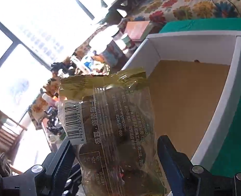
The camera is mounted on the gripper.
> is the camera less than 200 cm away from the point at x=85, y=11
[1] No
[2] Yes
1
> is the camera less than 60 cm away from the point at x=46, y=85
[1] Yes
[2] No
2
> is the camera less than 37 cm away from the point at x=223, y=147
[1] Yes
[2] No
1
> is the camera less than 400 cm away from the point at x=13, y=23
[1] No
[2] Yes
2
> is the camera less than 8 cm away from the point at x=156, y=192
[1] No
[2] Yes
1
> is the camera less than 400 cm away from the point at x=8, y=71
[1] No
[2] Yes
2
